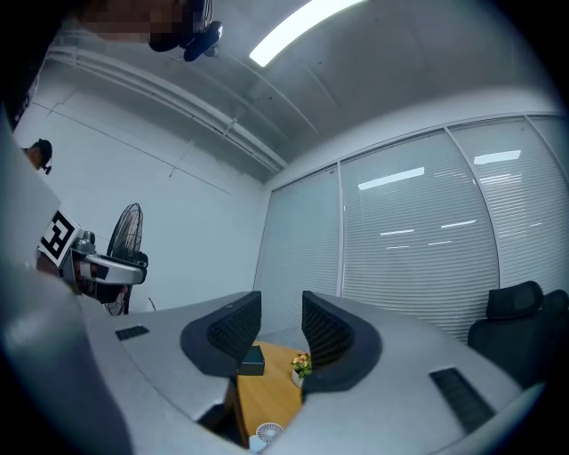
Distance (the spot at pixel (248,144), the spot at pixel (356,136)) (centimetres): 141.8
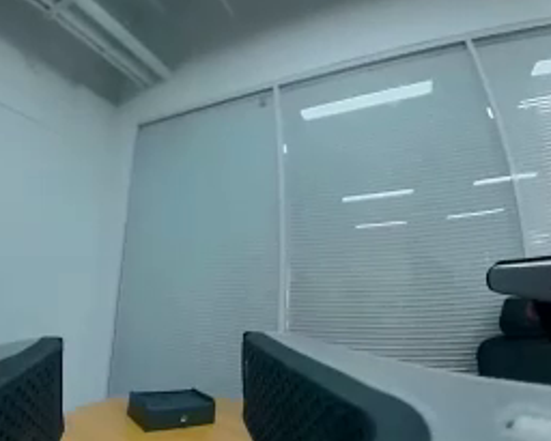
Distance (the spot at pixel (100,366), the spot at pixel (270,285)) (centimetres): 127.7
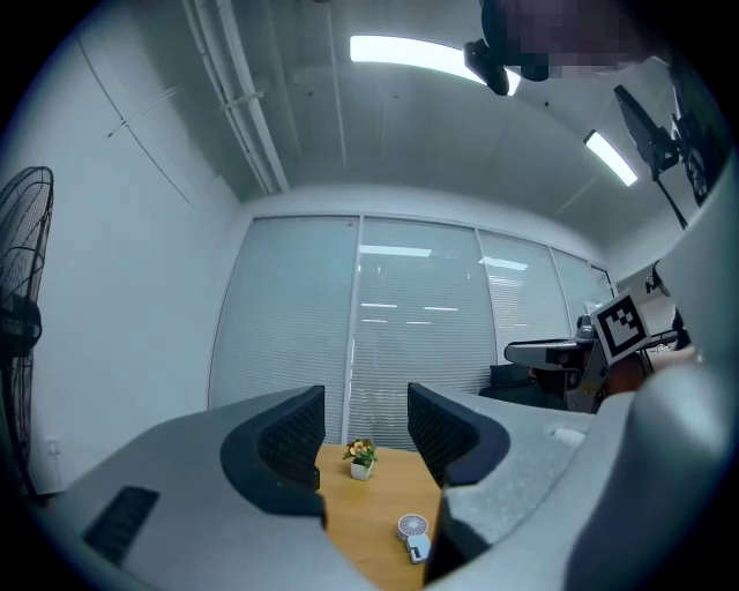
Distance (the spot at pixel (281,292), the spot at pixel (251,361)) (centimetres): 56.9
